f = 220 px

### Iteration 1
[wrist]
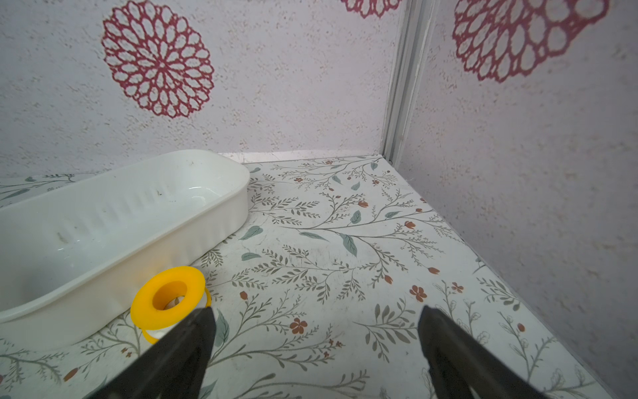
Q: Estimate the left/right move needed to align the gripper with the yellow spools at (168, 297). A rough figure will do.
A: Left: 14 centimetres

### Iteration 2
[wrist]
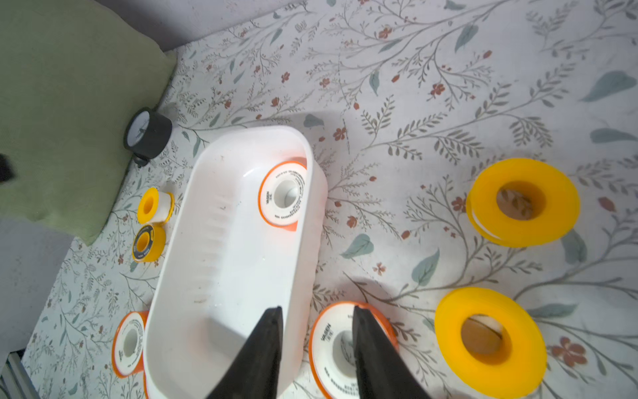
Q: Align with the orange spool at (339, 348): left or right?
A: Right

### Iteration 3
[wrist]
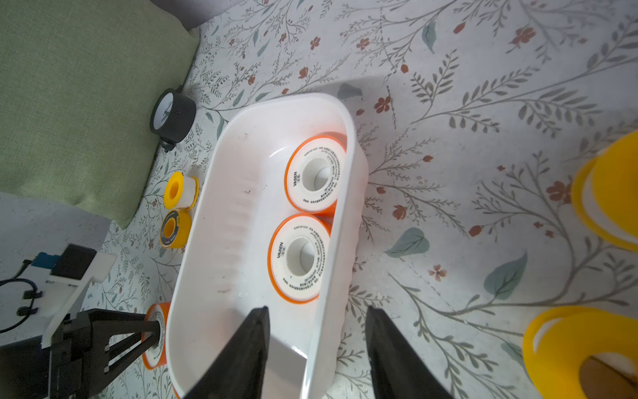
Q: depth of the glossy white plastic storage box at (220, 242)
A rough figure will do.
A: 25 centimetres

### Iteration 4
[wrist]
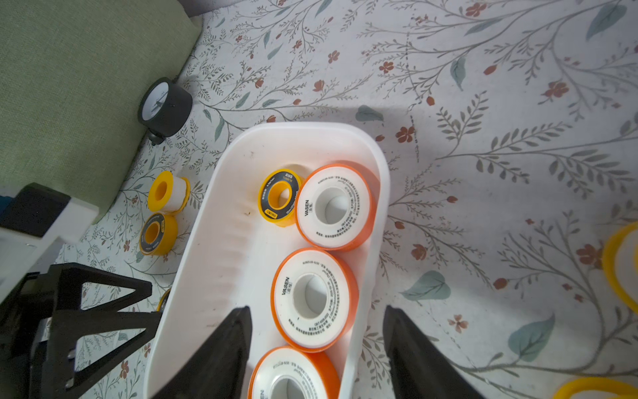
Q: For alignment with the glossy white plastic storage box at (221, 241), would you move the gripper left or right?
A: Left
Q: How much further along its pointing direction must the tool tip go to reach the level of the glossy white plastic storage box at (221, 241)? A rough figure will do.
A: 12 centimetres

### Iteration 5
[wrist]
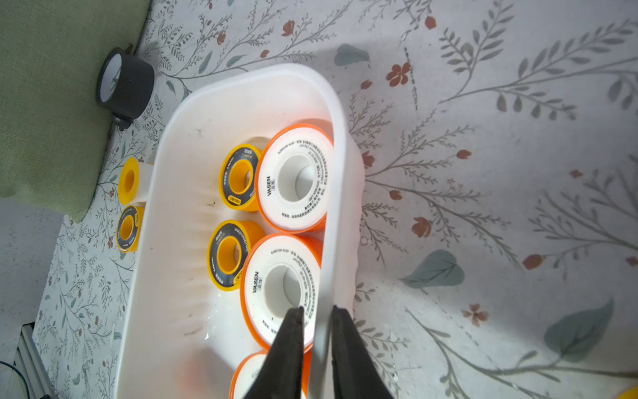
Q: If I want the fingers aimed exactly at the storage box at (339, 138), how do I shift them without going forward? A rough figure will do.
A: Right: 1 centimetre / up: 6 centimetres

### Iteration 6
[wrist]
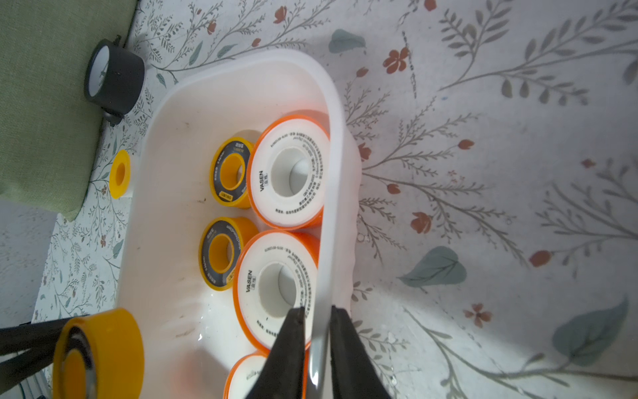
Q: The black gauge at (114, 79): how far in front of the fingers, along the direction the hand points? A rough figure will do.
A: 27 centimetres
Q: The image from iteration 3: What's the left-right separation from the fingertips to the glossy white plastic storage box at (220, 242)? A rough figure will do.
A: Left: 11 centimetres
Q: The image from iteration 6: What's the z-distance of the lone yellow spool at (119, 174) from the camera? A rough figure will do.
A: 28 centimetres
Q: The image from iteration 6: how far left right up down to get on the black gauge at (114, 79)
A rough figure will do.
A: Left: 28 centimetres / up: 8 centimetres
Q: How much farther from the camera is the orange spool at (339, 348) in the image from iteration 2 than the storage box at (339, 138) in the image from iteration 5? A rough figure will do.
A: 10 centimetres
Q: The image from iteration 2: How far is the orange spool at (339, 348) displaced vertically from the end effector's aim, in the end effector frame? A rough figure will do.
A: Down: 12 centimetres
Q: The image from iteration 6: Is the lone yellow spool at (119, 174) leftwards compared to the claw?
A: Yep
